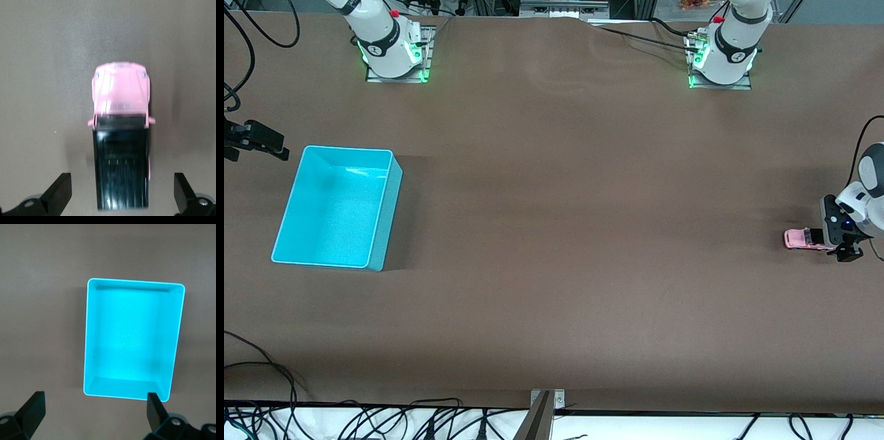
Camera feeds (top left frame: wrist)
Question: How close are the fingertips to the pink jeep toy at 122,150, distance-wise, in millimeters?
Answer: 33

